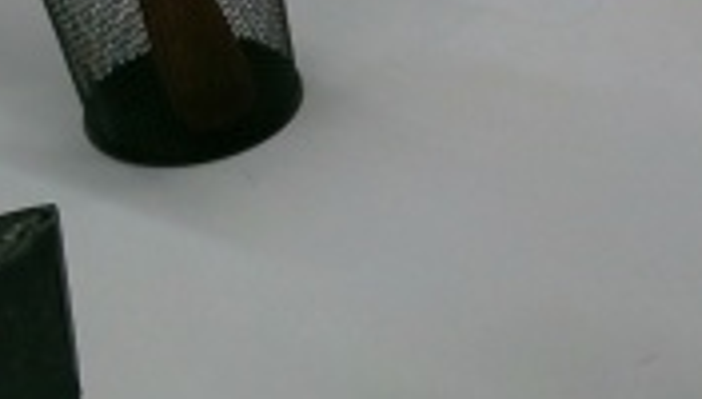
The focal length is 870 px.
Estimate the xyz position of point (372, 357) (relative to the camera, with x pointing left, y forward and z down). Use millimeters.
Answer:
(-6, 229, 41)

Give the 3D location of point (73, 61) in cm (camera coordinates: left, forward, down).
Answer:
(9.3, 29.5, -4.6)

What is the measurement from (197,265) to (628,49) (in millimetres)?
191

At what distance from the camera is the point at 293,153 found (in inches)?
12.02

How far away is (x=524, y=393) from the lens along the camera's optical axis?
21.5cm

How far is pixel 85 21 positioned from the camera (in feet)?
0.90

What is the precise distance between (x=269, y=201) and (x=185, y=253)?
1.30 inches

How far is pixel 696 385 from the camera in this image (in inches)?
8.30

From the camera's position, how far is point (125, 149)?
30.6 cm

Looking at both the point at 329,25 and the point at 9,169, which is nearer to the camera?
the point at 9,169

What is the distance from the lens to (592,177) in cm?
27.9

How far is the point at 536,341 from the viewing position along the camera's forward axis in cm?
22.7

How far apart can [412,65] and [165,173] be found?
0.355ft

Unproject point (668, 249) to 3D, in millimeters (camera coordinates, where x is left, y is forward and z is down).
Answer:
(-93, 249, 15)

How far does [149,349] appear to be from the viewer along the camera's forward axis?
0.24m

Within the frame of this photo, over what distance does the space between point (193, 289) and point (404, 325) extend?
2.52 inches

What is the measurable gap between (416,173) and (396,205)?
0.02 meters

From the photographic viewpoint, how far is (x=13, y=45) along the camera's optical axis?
392mm

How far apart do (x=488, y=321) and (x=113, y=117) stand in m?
0.15
